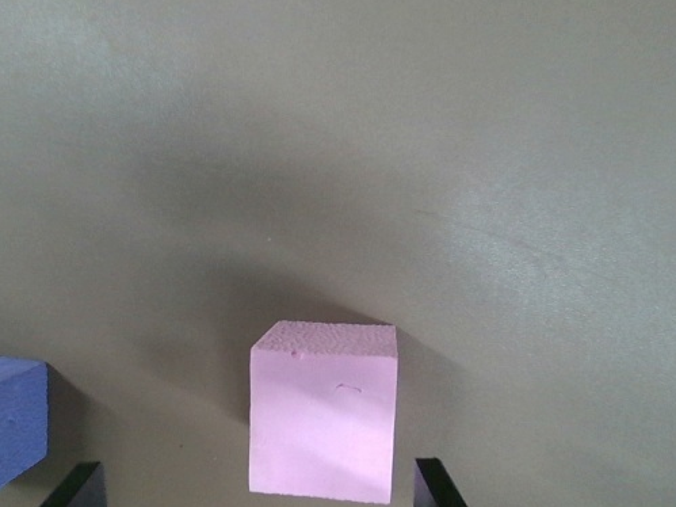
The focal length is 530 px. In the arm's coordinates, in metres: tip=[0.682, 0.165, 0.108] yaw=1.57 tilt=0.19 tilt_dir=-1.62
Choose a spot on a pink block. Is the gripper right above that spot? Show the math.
Pink block: pixel (324, 378)
Where the gripper would land: (293, 406)
Offset right in the picture ~ 0.013 m
Offset up in the picture ~ 0.012 m
Picture right, in the arm's axes = (cos(yaw), sin(yaw)) = (cos(1.57), sin(1.57)) = (0.001, 1.000)
Picture up, in the arm's axes = (-sin(yaw), cos(yaw)) = (-1.000, 0.001)
Move = offset right * picture right + offset up * picture up = 0.013 * (0.001, 1.000) + 0.012 * (-1.000, 0.001) = (-0.012, 0.013) m
Goal = tip + move = (0.682, 0.165) + (-0.012, 0.013) = (0.670, 0.178) m
Distance to move = sqrt((-0.012)**2 + 0.013**2) = 0.018 m
Lined up (within 0.02 m)? 0.018 < 0.02, so yes
